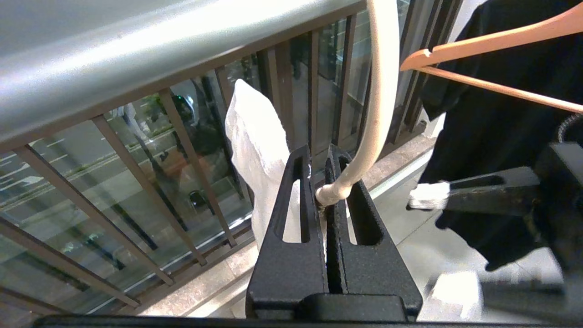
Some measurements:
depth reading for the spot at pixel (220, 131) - 32.4 inches
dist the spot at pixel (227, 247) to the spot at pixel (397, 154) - 31.9 inches
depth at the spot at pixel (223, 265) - 43.9 inches
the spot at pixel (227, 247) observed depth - 44.1 inches
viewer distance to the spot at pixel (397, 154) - 51.2 inches
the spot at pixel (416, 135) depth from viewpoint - 53.5 inches
